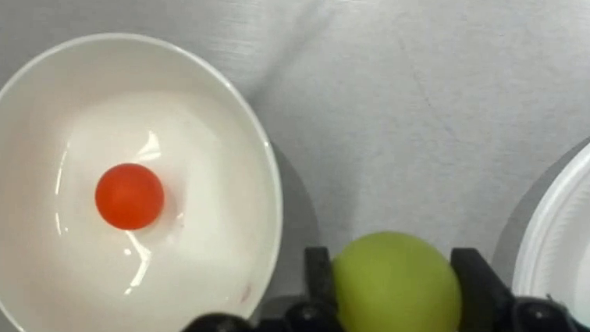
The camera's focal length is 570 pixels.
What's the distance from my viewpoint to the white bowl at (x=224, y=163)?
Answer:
The estimated depth of the white bowl at (x=224, y=163) from the camera is 34.1 centimeters.
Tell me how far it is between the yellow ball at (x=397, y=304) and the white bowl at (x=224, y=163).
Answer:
The distance of the yellow ball at (x=397, y=304) from the white bowl at (x=224, y=163) is about 20.7 centimeters.
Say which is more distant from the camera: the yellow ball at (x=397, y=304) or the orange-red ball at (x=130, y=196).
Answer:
When the yellow ball at (x=397, y=304) and the orange-red ball at (x=130, y=196) are compared by camera distance, the farther is the orange-red ball.
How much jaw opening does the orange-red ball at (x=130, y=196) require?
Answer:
To fit around the orange-red ball at (x=130, y=196), the fingers should spread 3.9 centimeters.
